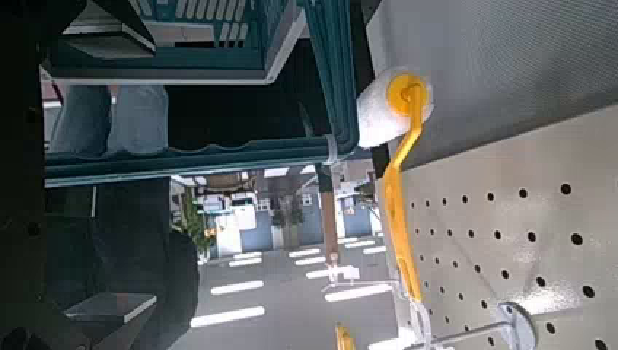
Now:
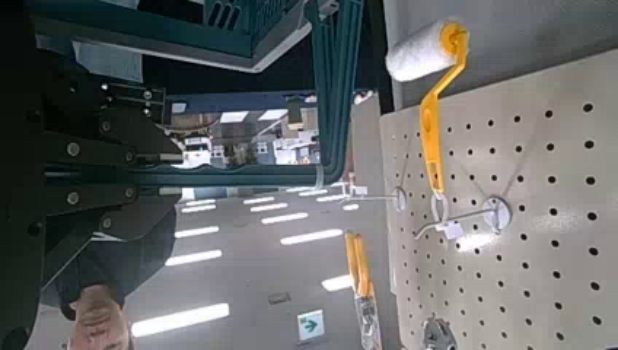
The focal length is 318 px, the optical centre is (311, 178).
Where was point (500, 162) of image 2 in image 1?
[511, 252]
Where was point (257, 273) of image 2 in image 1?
[300, 333]
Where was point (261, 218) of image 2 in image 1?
[306, 272]
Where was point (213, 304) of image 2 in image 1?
out of view
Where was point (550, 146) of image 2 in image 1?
[576, 238]
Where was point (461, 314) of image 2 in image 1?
out of view
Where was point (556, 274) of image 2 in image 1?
out of view
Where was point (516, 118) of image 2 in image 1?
[521, 192]
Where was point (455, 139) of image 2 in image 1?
[453, 214]
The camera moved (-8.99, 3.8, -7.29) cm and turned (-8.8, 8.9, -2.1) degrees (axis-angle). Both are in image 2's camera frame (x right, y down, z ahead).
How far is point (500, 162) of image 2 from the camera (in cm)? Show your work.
Same point in image 1: (511, 252)
Lens distortion: small
Corrected for the turn = (511, 252) rotated by (8.8, -8.9, 2.1) degrees = (442, 204)
Disparity in x = 442 − 500 = -58 px
Pixels from centre = 442 − 311 = 131 px
Depth = (focal length × move right − pixels from centre × move ahead) ÷ disparity = (318 × (-8.99) − 131 × (-7.29)) ÷ (-58) = (-2858.82 − (-954.99)) ÷ (-58) = -1903.83 ÷ (-58) = 32.8 cm
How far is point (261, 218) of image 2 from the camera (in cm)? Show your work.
Same point in image 1: (306, 272)
Lens distortion: small
Corrected for the turn = (306, 272) rotated by (8.8, -8.9, 2.1) degrees = (254, 221)
Disparity in x = 254 − 261 = -7 px, too small to triangulate
Depth by eye ≈ 456.0 cm
